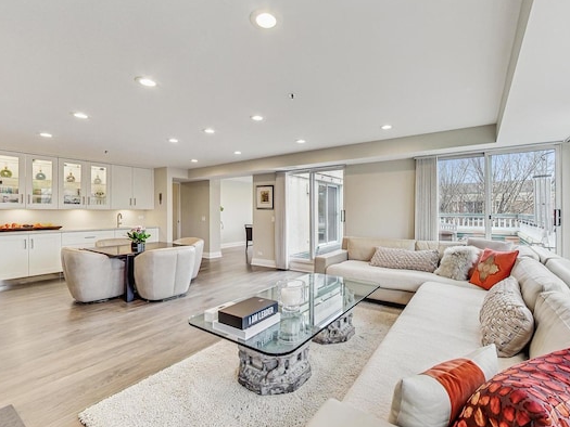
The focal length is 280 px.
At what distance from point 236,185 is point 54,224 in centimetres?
501

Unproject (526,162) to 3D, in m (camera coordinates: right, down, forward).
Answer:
(3.54, -0.75, 3.89)

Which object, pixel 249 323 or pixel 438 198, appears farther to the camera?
pixel 438 198

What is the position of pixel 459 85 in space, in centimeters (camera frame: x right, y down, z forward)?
(160, -117, 247)

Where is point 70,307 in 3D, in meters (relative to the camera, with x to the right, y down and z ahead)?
(-2.88, 1.27, 3.95)

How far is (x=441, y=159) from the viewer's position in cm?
444

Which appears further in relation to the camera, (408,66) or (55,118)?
(55,118)

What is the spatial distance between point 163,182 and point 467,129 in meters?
6.52

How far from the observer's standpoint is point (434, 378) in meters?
0.87

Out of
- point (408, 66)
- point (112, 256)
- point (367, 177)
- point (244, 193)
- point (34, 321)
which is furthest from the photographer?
point (244, 193)

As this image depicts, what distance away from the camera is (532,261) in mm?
2384

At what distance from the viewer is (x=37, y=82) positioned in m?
2.61

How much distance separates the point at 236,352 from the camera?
8.33 feet

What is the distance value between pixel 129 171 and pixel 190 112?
14.7 ft

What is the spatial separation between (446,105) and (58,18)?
10.9ft

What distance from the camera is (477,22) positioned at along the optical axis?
1.65 metres

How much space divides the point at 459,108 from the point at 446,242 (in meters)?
1.90

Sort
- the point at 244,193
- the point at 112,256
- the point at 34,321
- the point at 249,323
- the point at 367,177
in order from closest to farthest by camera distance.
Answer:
the point at 249,323, the point at 34,321, the point at 112,256, the point at 367,177, the point at 244,193

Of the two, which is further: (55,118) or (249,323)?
(55,118)

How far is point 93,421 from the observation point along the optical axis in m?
1.77

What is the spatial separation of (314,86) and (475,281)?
2.70 metres

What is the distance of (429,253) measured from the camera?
3743mm

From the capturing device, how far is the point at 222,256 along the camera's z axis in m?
7.91
